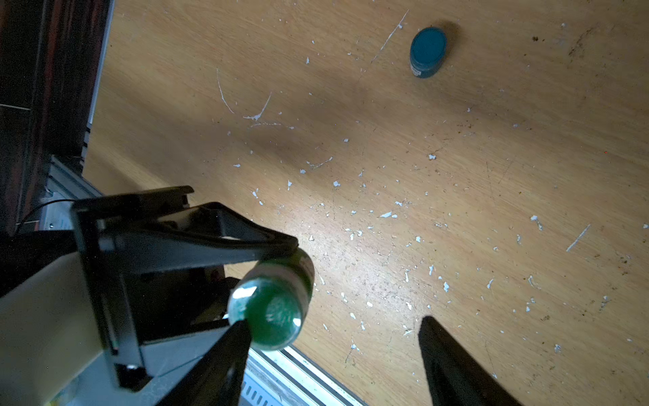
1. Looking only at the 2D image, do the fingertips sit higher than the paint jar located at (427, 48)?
no
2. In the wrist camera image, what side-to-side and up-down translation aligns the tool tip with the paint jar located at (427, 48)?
9.3cm right, 11.3cm up
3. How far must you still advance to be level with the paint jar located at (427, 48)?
19.5cm
